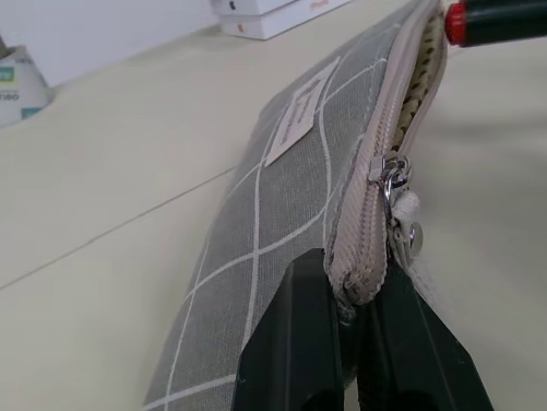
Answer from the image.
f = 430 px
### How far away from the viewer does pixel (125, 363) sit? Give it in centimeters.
16.2 centimeters.

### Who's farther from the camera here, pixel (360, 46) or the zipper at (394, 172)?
Pixel (360, 46), it's more distant.

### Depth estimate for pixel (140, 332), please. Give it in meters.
The camera is 0.175 meters from pixel (140, 332).

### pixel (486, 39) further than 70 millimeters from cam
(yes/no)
Yes

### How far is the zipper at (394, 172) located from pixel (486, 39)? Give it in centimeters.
Straight line: 12.8 centimeters.

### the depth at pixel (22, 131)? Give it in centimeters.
It's roughly 44.1 centimeters from the lens.

